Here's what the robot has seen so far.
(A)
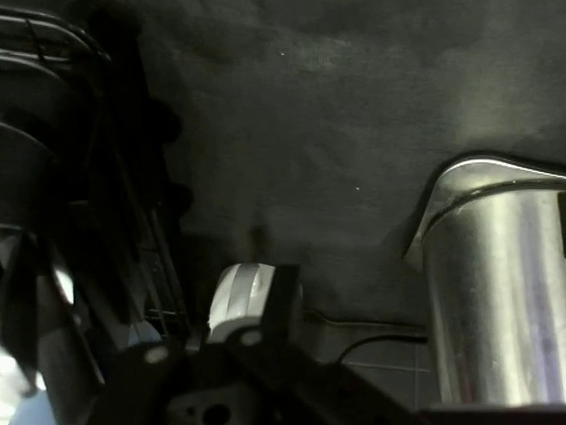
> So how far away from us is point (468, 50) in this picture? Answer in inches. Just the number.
11.2
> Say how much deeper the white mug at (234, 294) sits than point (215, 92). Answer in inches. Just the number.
4.8
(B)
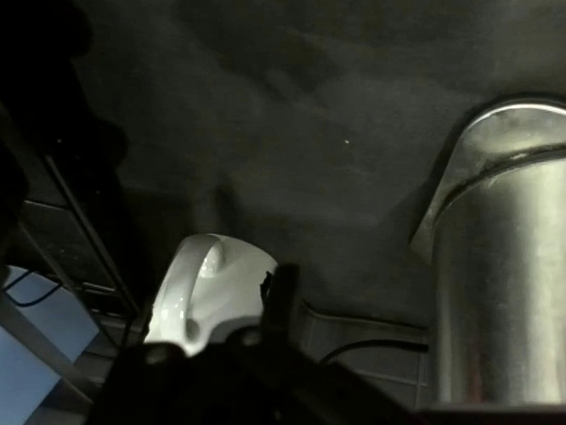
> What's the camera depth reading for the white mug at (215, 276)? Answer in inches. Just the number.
14.3
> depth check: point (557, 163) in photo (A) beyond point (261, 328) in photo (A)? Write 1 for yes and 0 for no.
1
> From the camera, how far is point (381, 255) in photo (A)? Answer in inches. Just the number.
17.8
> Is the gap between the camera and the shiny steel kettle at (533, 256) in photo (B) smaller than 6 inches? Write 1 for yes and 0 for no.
0
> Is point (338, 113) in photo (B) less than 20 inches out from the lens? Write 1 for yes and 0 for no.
1
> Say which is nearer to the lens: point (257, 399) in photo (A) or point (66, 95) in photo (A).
point (257, 399) in photo (A)
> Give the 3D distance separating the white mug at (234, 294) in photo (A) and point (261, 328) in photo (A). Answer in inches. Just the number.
13.9
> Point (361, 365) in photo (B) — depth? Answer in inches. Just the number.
17.1
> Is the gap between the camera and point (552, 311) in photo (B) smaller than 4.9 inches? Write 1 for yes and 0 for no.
0
